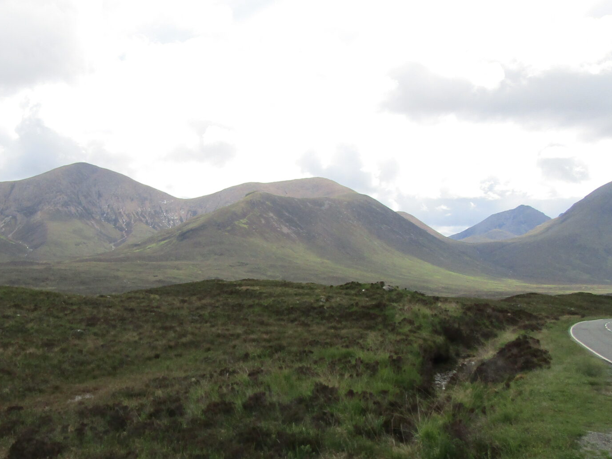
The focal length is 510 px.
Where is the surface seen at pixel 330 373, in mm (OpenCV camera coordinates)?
(720, 4692, 16077)

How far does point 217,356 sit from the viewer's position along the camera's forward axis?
23.5 m

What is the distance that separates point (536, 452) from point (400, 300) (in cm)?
2958

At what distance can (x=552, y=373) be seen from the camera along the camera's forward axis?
663 inches

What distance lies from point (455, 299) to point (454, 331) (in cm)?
2146

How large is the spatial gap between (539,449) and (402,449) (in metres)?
2.20

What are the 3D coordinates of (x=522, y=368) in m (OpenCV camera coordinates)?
(7.11, 4.79, 17.88)

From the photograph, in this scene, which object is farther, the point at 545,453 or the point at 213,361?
the point at 213,361

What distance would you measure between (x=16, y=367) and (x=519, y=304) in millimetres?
59511

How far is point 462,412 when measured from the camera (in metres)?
11.1

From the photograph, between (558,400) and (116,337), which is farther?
(116,337)

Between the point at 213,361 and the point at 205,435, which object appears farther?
the point at 213,361

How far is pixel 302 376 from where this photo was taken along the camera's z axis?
50.8 ft

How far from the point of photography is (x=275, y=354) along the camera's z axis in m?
21.5

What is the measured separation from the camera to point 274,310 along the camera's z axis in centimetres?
3702

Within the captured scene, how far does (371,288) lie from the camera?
45.8 meters

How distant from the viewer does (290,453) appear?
31.3 ft

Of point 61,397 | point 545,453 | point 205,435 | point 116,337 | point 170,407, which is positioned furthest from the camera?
point 116,337

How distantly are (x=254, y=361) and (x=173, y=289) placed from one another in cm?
3308

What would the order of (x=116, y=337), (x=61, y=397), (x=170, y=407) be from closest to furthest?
(x=170, y=407) < (x=61, y=397) < (x=116, y=337)

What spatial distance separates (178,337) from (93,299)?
15.6 m

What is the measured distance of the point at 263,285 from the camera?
5200 centimetres

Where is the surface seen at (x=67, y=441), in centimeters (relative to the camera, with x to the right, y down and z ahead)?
(-607, 543, 1172)
